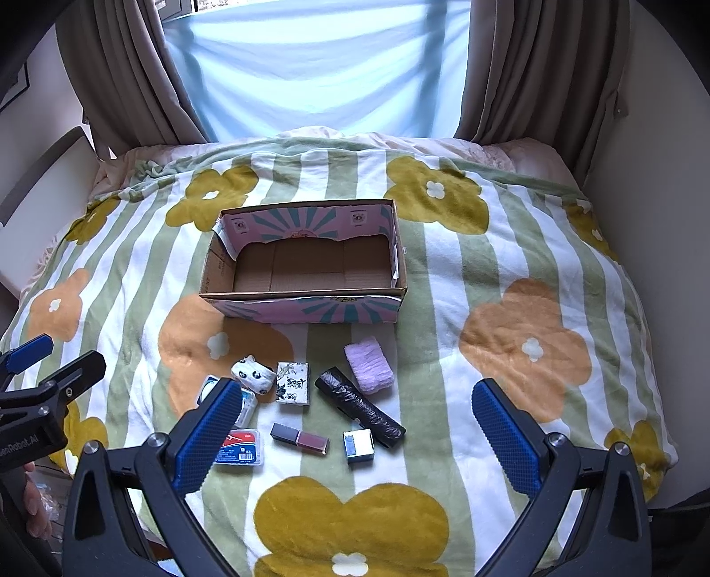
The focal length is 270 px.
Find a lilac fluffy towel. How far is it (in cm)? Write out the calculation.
Position in the image: (373, 373)
Endpoints: (360, 342), (379, 389)
Size in the image = √((379 − 360)² + (389 − 342)²) = 51 px
Physical size ≈ 7.4 cm
Distance = focal length × physical size / size in the image = 270 × 7.4 / 51 = 39.2 cm
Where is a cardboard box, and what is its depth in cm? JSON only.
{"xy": [324, 261], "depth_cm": 48.8}
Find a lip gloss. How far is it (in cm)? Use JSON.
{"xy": [316, 443], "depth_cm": 33.5}
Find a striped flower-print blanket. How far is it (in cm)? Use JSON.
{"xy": [521, 295], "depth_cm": 44.3}
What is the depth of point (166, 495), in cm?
4.4
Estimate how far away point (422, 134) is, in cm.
82.5
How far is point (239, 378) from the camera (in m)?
0.369
